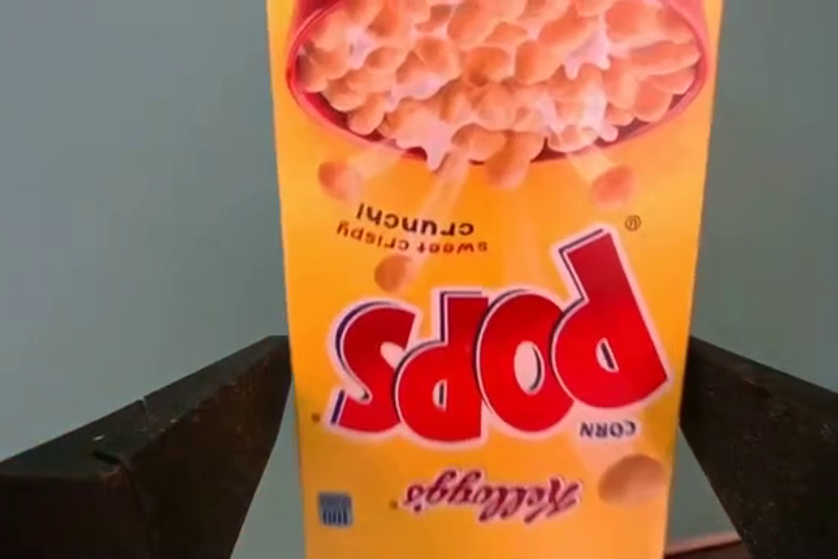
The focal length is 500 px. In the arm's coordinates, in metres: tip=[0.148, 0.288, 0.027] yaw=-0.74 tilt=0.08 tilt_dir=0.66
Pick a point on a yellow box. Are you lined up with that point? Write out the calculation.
Yellow box: pixel (494, 121)
Spot straight below the gripper: (490, 366)
Error right in the picture ≈ -0.002 m
Error up in the picture ≈ 0.051 m
Picture right, in the arm's axes = (cos(yaw), sin(yaw)) = (cos(-0.74), sin(-0.74)) = (0.738, -0.674)
Picture up, in the arm's axes = (-sin(yaw), cos(yaw)) = (0.674, 0.738)
Move = error right × picture right + error up × picture up = -0.002 × (0.738, -0.674) + 0.051 × (0.674, 0.738) = (0.033, 0.039) m
Target = tip + move = (0.148, 0.288) + (0.033, 0.039) = (0.181, 0.327) m
Distance to move = √(0.033² + 0.039²) = 0.051 m
Lined up (within 0.02 m)? 0.051 ≥ 0.02, so no
